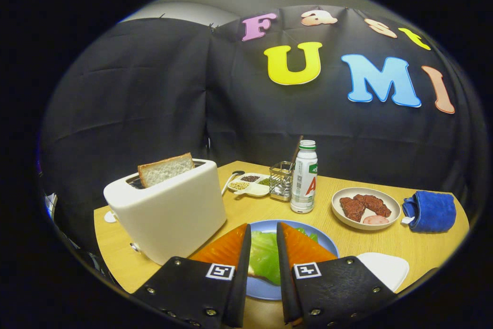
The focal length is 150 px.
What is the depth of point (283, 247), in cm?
9.3
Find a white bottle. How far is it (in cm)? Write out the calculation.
Position in the image: (304, 177)
Edges: (292, 175), (316, 177)
Span in pixels = √((316 - 292)² + (177 - 175)²) = 24 px
Real span ≈ 5.5 cm
Depth = focal length × real span / span in pixels = 150 × 5.5 / 24 = 34.4 cm
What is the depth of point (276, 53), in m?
0.610
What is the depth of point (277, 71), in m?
0.638
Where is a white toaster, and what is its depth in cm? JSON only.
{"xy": [171, 210], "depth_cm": 17.4}
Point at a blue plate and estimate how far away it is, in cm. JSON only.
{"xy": [327, 243], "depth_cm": 21.6}
